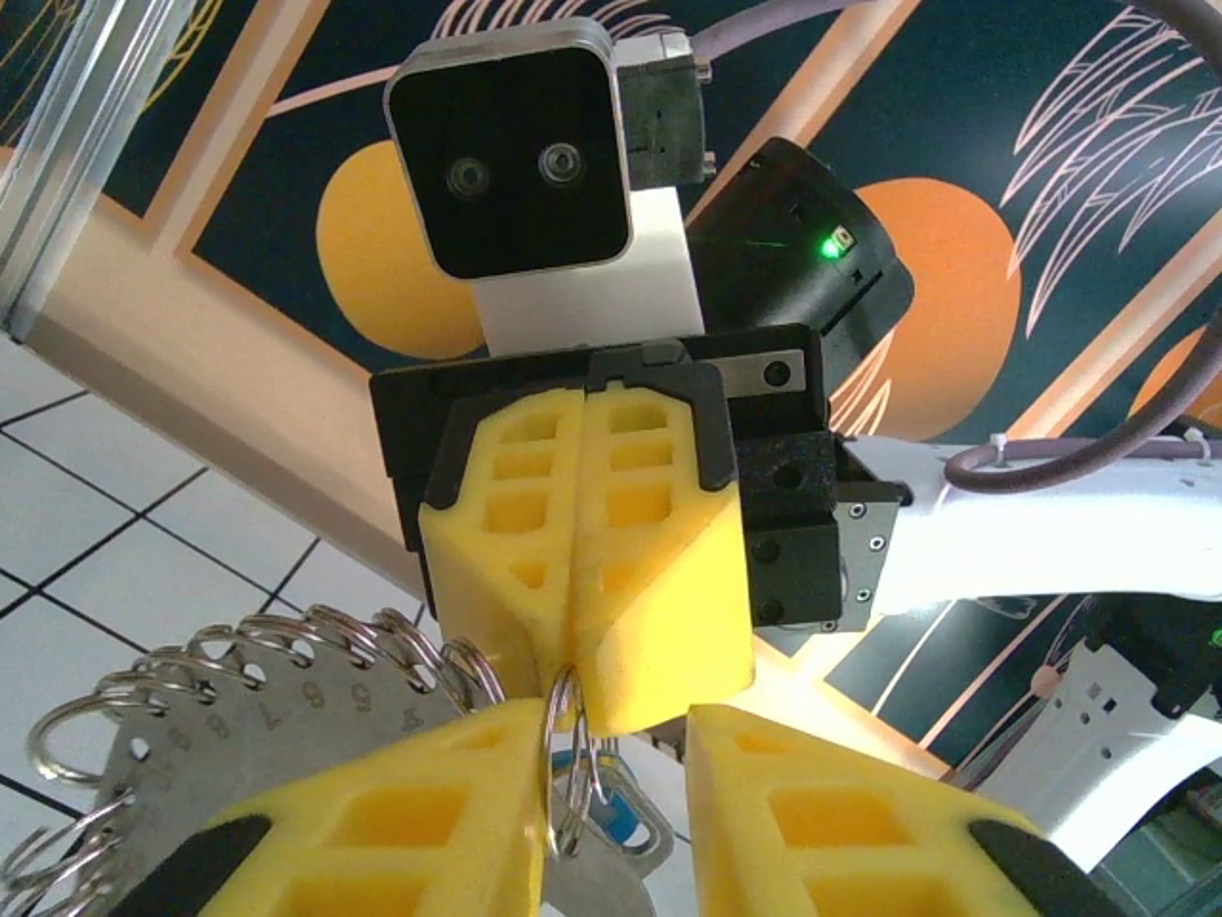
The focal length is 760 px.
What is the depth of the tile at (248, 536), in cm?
53.7
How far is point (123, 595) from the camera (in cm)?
43.6
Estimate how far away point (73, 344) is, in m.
0.628
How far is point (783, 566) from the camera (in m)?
0.175
